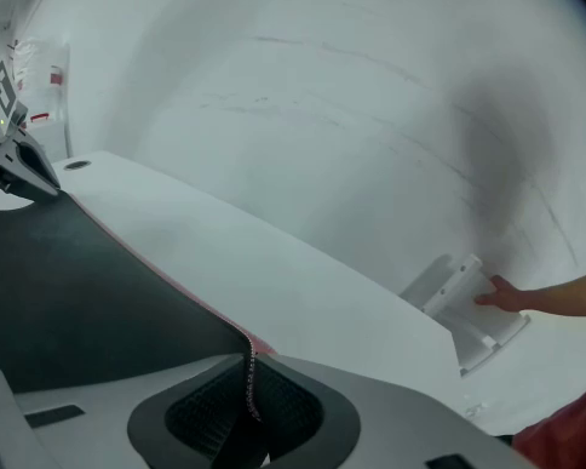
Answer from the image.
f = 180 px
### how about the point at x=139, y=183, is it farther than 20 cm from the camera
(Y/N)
Y.

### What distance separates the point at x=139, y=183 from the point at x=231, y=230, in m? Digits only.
0.202

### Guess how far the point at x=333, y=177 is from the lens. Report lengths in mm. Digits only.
366

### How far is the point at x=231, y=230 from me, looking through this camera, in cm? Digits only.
22.2

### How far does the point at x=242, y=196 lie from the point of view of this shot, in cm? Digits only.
42.0

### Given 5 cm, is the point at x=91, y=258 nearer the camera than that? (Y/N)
N.

